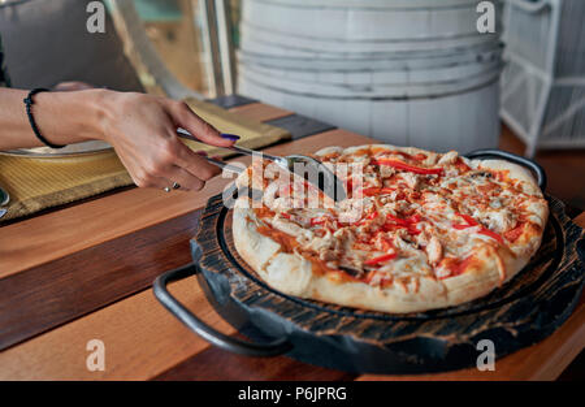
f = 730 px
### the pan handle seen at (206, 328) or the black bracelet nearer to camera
The pan handle

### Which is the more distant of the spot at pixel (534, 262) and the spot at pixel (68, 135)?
The spot at pixel (68, 135)

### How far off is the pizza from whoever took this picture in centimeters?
67.7cm

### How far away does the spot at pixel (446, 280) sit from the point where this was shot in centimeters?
59.2cm

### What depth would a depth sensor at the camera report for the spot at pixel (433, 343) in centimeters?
56.0cm

